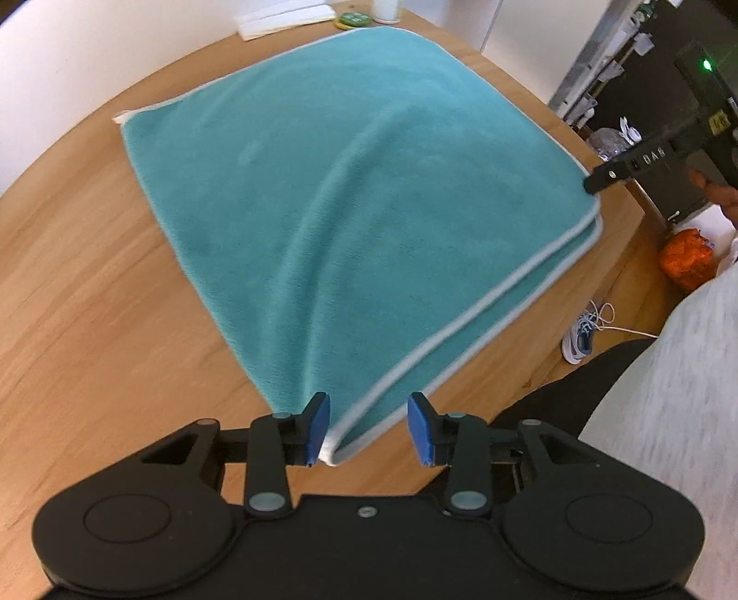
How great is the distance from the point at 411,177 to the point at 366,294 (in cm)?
10.6

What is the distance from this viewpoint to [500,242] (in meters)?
0.245

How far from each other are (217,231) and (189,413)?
12.9 cm

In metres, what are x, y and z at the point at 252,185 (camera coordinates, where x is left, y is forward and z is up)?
(0.090, 0.242, 0.098)

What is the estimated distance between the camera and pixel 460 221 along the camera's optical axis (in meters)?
0.247

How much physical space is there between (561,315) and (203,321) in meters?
0.262

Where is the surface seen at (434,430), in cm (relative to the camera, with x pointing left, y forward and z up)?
(-1.9, 9.8, -3.5)

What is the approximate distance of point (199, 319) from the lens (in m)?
0.210

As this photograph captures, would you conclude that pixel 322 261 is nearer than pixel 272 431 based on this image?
No

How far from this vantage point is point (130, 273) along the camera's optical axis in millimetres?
213

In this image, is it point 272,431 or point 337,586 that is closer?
point 337,586

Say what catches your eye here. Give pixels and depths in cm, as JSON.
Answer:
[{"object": "sneaker", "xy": [578, 339], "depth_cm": 88.5}]

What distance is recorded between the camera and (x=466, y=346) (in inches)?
8.67

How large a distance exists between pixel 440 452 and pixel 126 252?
259mm

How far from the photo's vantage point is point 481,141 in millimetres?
278

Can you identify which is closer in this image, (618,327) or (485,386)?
(485,386)

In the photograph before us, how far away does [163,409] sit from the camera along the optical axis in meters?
0.191

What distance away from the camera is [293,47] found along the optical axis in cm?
30.8
